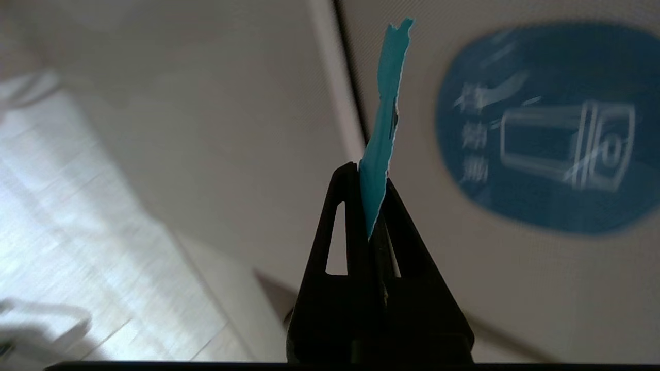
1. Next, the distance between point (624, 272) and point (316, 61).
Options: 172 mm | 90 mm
172 mm
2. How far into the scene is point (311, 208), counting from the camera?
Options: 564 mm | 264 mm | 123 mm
264 mm
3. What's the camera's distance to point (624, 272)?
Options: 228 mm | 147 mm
147 mm
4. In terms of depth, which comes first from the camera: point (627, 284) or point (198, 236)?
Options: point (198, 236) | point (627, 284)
point (627, 284)
